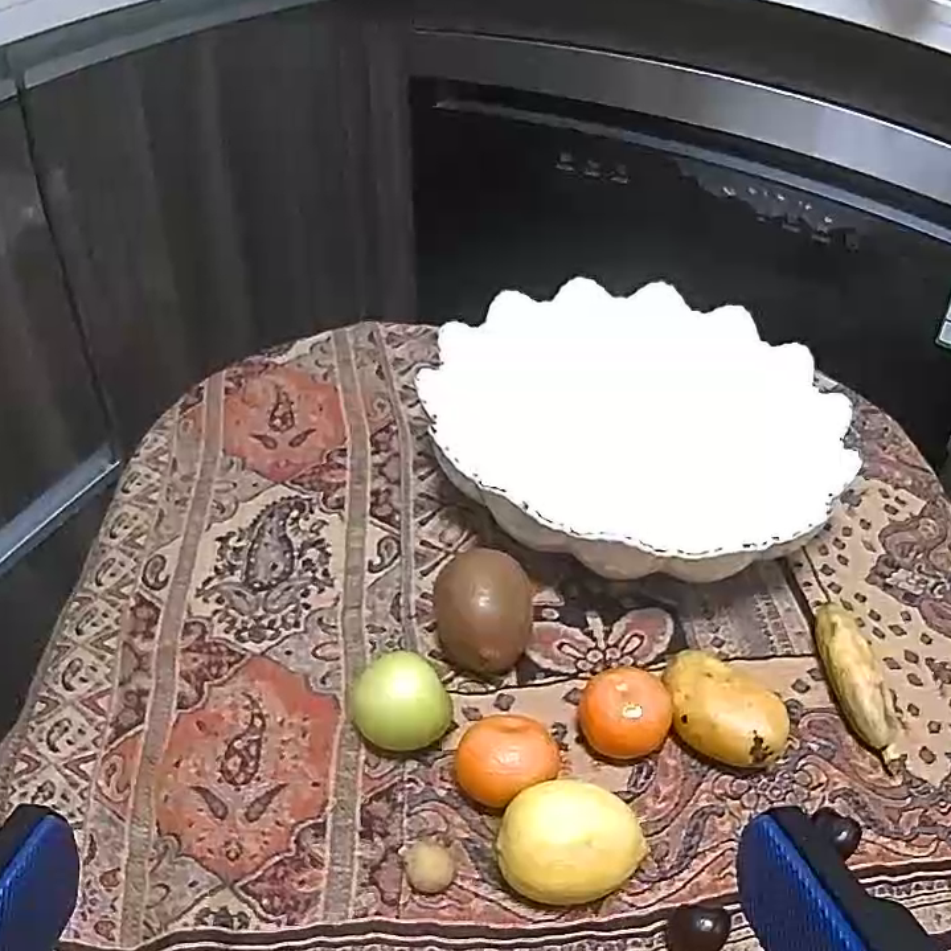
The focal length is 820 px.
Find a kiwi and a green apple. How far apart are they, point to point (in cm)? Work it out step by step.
Kiwi: at (484, 610), depth ≈ 40.3 cm
Green apple: at (401, 699), depth ≈ 37.7 cm
Gap across the image ≈ 5.8 cm
Depth gap = 40.3 - 37.7 = 2.6 cm
Distance = √(gap across the image² + depth gap²) = √(5.8² + 2.6²) = 6.4 cm
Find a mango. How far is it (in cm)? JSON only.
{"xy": [729, 709], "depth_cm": 36.9}
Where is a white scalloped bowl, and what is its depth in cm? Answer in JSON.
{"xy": [636, 438], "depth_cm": 54.9}
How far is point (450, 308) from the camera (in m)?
0.877
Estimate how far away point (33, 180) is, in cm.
47.8
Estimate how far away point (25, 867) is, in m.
0.093
